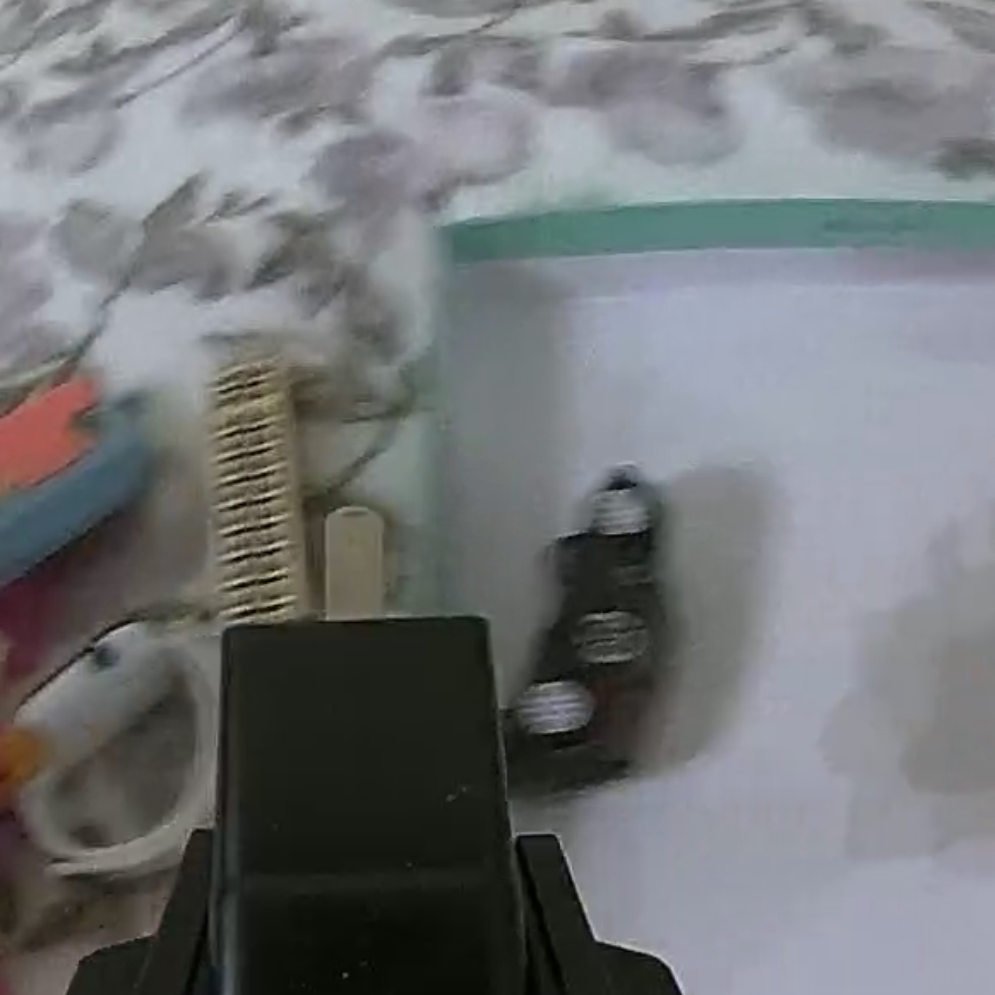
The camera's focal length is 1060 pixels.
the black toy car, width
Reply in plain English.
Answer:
Just about 27 millimetres.
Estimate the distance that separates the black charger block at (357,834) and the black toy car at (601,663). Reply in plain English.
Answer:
My estimate is 119 millimetres.
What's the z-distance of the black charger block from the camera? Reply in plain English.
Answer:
94 millimetres.
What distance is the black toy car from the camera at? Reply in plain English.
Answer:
203 millimetres.
